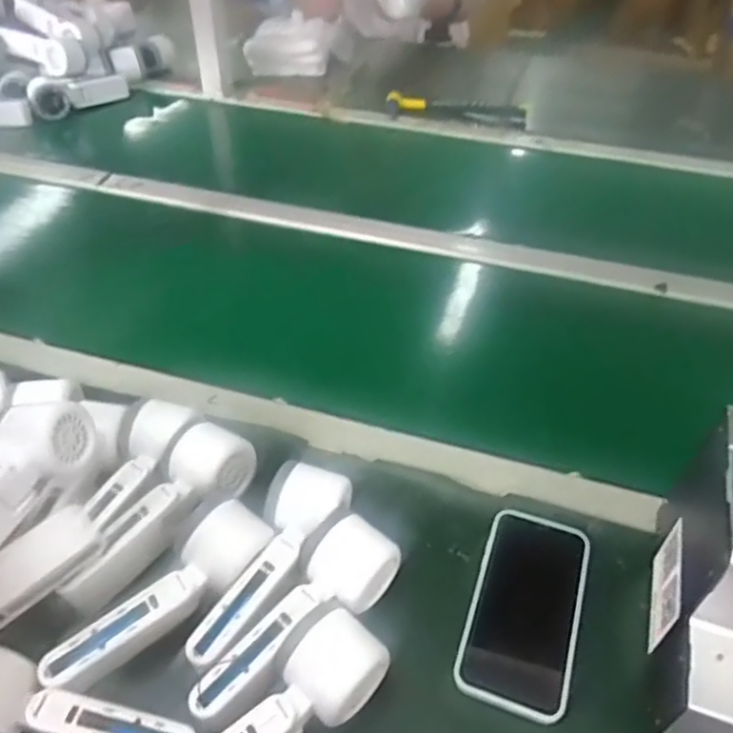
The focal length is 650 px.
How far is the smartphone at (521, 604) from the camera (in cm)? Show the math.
Opposite edges: (554, 523), (505, 709)
True size parallel to the image plane ≈ 14.0 cm
Size in the image = √((554 - 505)² + (709 - 523)²) = 192 px
Depth = focal length · true size / size in the image = 650 · 14.0 / 192 = 47.4 cm
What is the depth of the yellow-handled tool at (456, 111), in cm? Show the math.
Opposite edges: (385, 103), (526, 117)
True size parallel to the image plane ≈ 24.2 cm
Size in the image = √((526 - 385)² + (117 - 103)²) = 142 px
Depth = focal length · true size / size in the image = 650 · 24.2 / 142 = 110.8 cm
